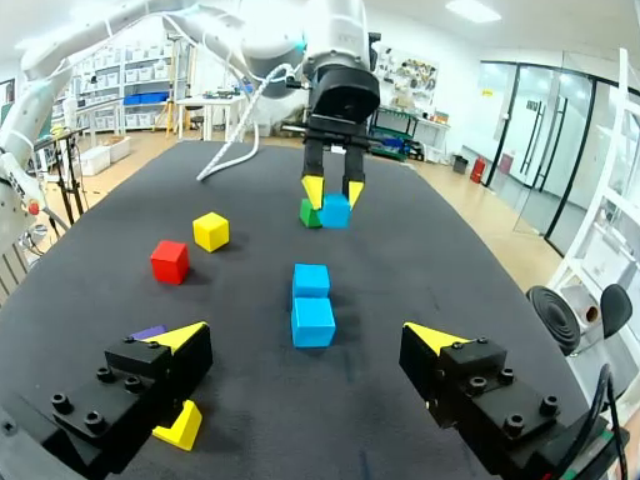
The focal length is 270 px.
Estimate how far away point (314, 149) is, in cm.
30.3
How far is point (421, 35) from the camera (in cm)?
328.0
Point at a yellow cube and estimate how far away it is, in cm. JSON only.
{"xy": [211, 228], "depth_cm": 27.4}
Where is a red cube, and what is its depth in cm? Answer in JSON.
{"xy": [170, 256], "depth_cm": 22.3}
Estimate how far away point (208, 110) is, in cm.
252.7
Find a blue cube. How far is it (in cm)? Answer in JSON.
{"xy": [311, 313], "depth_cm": 20.0}
